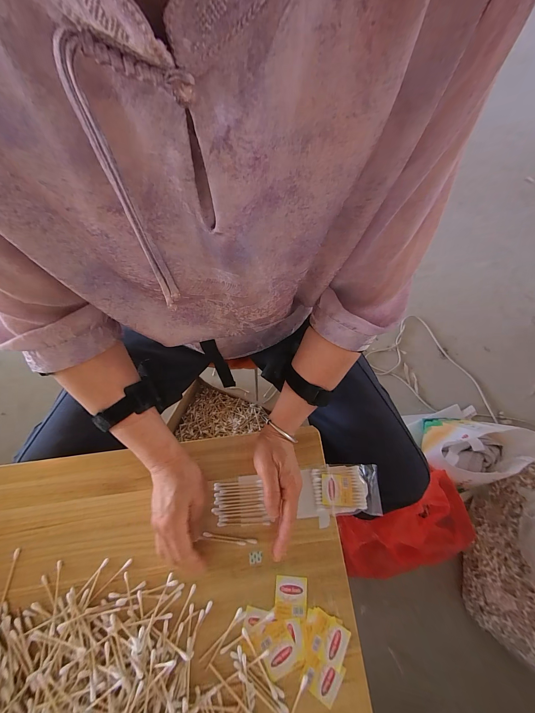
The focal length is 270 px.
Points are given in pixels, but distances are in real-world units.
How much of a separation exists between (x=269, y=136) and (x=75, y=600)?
51.0cm

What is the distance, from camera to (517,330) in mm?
1121

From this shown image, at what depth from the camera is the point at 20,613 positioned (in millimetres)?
324

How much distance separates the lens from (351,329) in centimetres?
31.2

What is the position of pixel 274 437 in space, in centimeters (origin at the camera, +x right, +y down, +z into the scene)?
(0.9, 10.7, 35.3)

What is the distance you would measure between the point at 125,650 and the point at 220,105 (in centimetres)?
50.5

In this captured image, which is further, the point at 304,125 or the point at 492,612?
the point at 492,612

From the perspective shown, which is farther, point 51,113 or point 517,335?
point 517,335

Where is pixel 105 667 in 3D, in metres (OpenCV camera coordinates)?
(-0.177, 0.342, 0.296)

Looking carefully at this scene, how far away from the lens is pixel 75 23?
0.348 ft

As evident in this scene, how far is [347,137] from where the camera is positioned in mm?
161

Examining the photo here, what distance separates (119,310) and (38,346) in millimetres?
87

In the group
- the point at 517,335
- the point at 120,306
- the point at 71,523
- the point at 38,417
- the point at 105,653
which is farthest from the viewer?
the point at 517,335

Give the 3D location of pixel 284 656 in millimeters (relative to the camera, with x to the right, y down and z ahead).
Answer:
(20, 354, 319)

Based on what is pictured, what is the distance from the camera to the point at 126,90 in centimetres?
12.7

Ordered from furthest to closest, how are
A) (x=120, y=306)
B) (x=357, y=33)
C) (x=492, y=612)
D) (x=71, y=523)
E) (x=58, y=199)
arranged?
(x=492, y=612)
(x=71, y=523)
(x=120, y=306)
(x=58, y=199)
(x=357, y=33)

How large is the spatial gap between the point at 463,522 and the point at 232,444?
2.316 feet

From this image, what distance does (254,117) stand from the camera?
0.135 metres

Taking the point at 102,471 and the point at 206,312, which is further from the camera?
the point at 102,471

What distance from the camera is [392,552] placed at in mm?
677

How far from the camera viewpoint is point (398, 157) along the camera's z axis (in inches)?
7.02

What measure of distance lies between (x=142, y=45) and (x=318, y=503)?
0.447 meters

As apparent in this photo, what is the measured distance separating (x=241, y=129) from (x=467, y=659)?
1.138 meters
